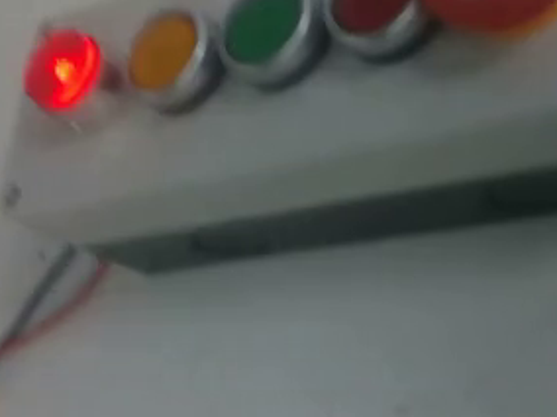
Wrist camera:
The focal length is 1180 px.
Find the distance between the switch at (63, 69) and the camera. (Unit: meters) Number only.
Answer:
0.336
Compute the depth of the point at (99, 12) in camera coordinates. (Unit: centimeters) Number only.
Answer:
36.3
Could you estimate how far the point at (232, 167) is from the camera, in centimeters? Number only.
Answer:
30.7
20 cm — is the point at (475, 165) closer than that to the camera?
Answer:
no
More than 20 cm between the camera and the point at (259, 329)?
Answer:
yes
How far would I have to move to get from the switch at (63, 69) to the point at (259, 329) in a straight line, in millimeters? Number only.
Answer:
98
